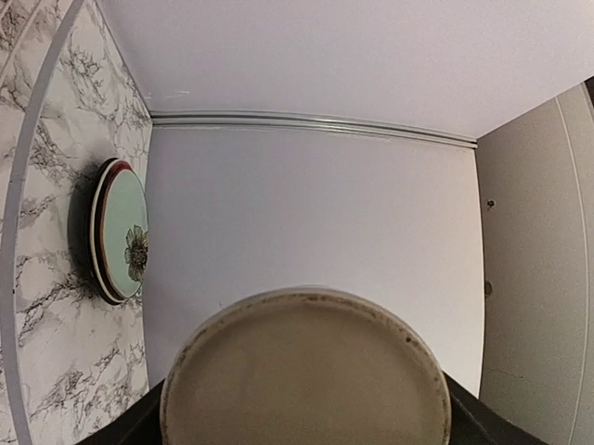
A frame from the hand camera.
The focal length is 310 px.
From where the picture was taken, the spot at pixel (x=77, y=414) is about 0.271 meters away.
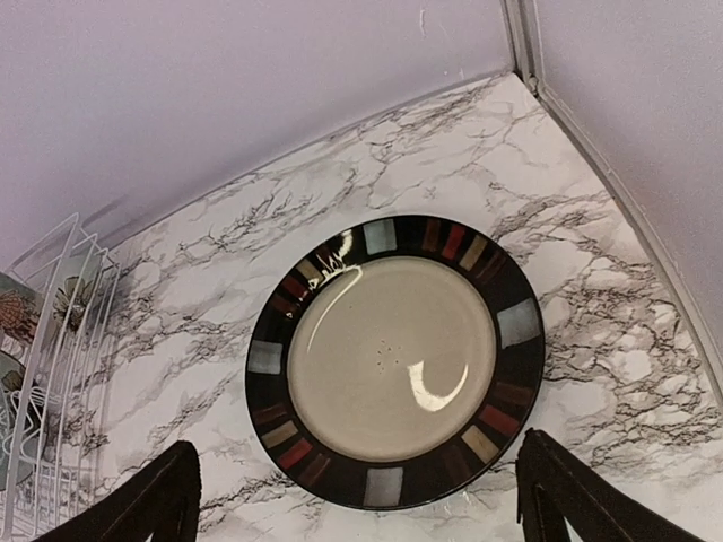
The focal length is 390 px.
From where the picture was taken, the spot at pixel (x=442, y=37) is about 0.392 meters away.
